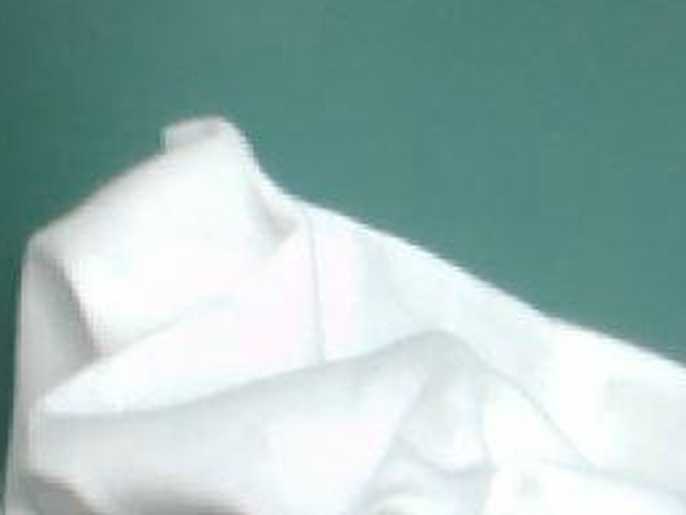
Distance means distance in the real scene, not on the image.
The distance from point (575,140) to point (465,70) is 2 centimeters.
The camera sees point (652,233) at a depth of 19 centimeters.
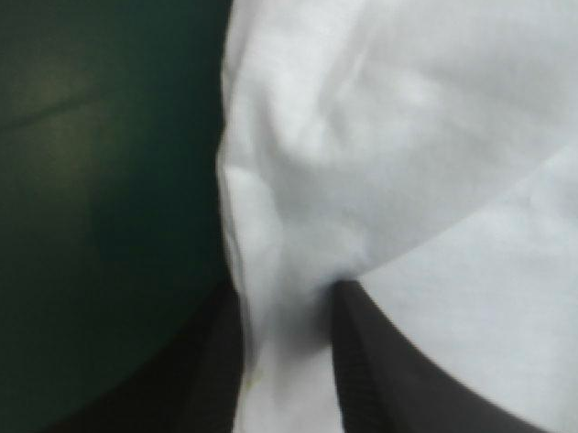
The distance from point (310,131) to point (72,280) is 7 centimeters.
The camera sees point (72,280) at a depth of 12 centimeters.
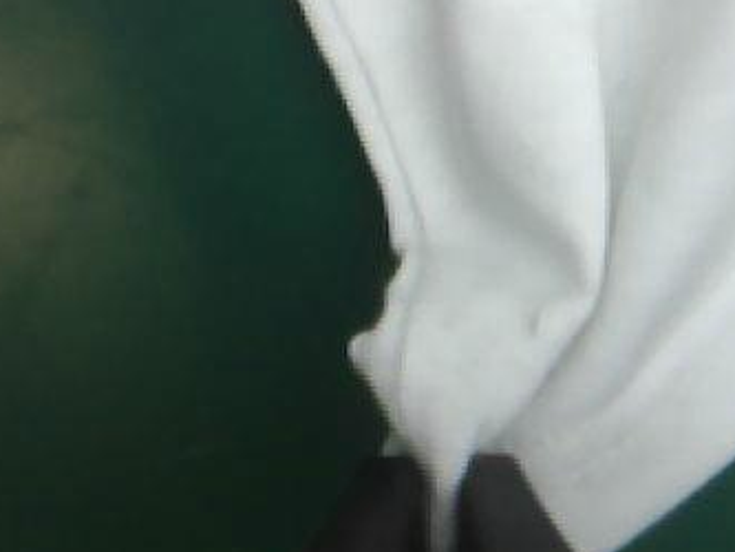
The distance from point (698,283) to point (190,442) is 8 centimeters.
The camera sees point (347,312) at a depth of 16 centimeters.
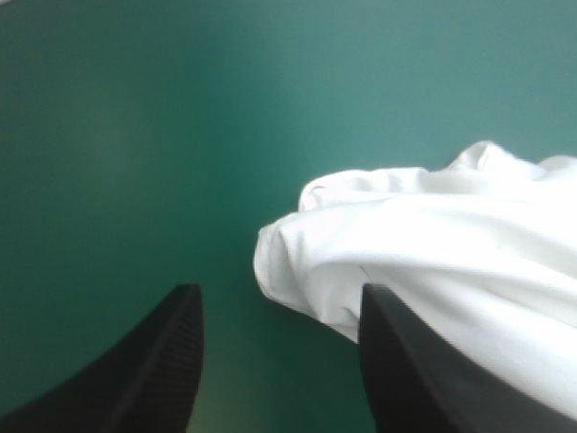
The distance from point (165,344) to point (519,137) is 19 centimeters.
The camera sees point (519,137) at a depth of 21 centimeters.
